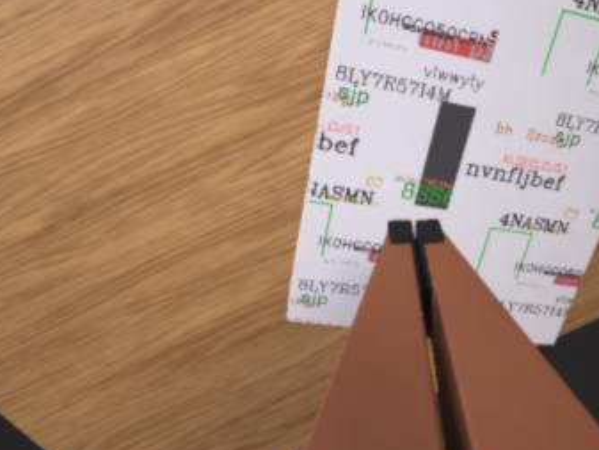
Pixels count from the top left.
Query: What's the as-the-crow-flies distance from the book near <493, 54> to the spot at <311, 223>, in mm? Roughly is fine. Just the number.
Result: 116
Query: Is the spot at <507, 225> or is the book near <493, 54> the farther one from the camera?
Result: spot at <507, 225>
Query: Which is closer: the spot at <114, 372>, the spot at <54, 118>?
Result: spot at <54, 118>
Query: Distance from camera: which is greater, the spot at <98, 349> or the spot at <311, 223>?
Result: spot at <98, 349>
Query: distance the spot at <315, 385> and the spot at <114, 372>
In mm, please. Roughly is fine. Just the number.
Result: 125
